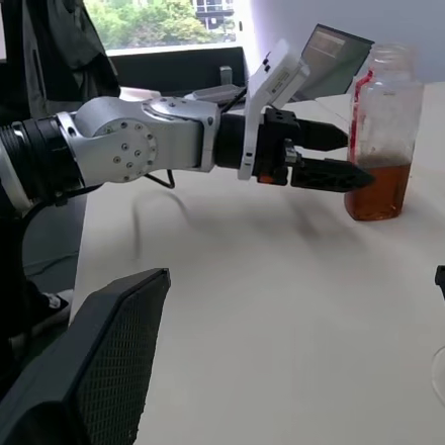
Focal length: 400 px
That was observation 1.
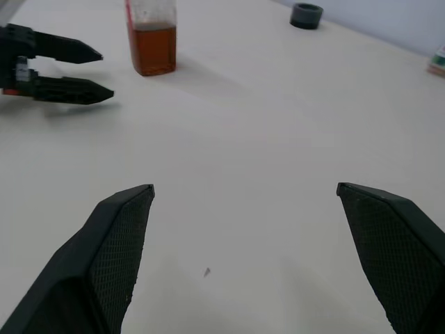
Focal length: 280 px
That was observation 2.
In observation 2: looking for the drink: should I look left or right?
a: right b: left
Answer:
b
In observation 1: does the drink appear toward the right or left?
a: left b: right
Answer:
b
